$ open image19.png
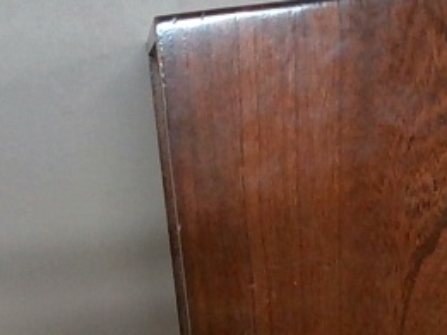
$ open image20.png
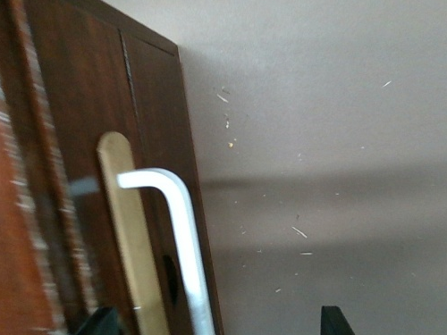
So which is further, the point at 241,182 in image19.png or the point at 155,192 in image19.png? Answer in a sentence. The point at 155,192 in image19.png sits farther back.
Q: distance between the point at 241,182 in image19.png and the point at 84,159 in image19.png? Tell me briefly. roughly 231 millimeters
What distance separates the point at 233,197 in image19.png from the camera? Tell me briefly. Looks like 361 millimeters.
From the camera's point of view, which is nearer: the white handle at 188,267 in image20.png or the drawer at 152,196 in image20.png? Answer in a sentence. The nearer one is the white handle.
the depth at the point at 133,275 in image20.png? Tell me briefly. Maybe 174 millimeters.
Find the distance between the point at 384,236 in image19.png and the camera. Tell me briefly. Maybe 376 millimeters.
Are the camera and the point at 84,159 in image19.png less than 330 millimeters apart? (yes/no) No.
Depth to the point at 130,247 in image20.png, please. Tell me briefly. About 175 millimeters from the camera.
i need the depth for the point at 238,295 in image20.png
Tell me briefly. About 344 millimeters.
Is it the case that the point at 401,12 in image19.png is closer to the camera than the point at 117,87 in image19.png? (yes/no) Yes.
